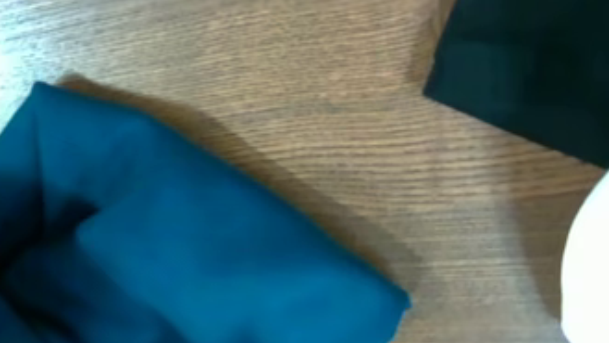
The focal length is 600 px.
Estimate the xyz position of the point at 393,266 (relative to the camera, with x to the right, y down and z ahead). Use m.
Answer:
(0.040, 0.044, 0.289)

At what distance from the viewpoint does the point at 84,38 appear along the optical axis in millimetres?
268

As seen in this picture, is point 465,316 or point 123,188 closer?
point 123,188

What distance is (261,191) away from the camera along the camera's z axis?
0.873ft

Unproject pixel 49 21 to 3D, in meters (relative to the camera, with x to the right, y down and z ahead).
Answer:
(-0.117, -0.070, 0.266)

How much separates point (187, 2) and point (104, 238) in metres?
0.109

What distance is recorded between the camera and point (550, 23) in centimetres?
24.7

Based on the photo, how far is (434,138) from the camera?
0.271m

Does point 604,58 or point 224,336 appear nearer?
point 604,58

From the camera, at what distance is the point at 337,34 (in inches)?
10.30

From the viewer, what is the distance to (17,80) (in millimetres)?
275

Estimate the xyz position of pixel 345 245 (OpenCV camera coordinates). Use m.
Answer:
(0.018, 0.035, 0.288)

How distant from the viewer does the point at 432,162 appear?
274 millimetres

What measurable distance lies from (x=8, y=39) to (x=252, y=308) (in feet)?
0.558

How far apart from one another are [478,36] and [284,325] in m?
0.143

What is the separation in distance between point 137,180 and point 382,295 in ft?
0.384

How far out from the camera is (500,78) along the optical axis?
0.252 metres

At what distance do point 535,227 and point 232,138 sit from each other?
0.137 meters

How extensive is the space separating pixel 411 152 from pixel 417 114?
1.7 centimetres

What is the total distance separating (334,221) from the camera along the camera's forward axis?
285 mm

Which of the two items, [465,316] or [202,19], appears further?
[465,316]
